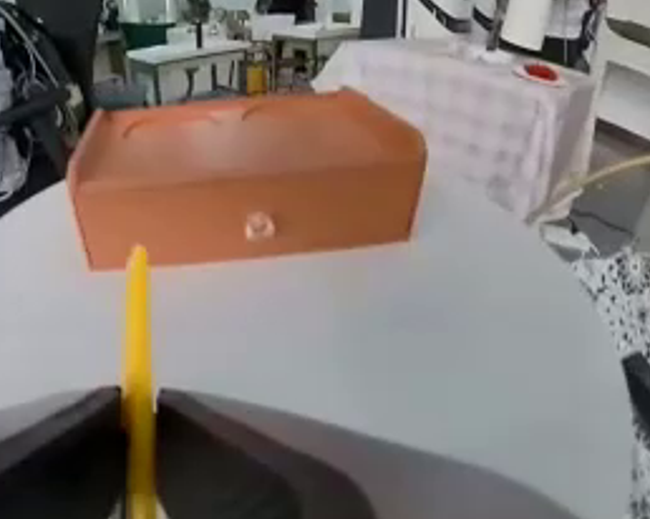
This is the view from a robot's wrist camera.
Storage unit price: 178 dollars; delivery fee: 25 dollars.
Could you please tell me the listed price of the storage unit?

The storage unit is listed at 178 dollars.

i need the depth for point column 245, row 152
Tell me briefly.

It's roughly 25 centimetres from the lens.

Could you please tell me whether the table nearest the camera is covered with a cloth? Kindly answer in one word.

No

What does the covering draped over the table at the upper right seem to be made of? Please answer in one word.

Fabric

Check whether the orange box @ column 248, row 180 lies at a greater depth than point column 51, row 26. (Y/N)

N

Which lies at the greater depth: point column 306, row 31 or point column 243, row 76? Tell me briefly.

Point column 306, row 31, by depth.

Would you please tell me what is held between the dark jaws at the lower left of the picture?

It is a thin, yellow, stick-like object with a tapered tip.

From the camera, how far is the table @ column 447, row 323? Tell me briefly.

25 centimetres, roughly.

